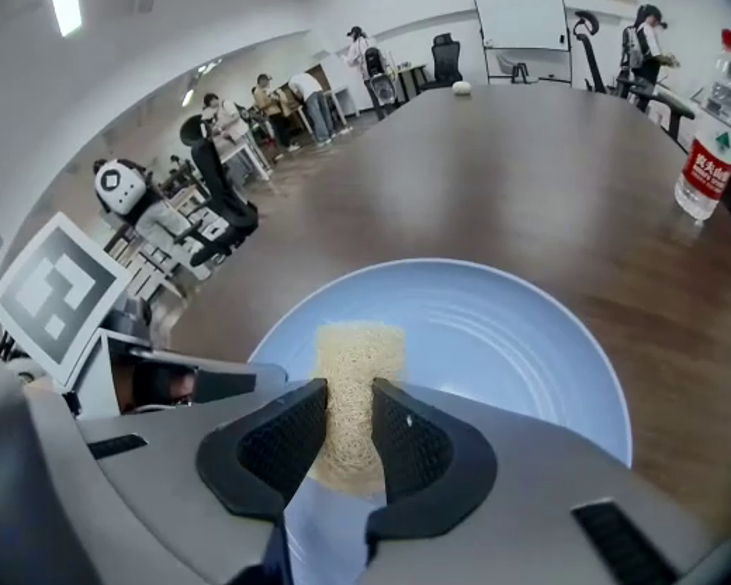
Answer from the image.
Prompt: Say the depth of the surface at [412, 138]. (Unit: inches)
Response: 15.0

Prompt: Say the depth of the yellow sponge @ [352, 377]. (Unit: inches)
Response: 4.4

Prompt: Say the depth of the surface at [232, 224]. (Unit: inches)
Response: 45.1

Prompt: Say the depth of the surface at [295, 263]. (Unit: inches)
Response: 10.5

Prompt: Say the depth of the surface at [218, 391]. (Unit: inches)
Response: 4.0

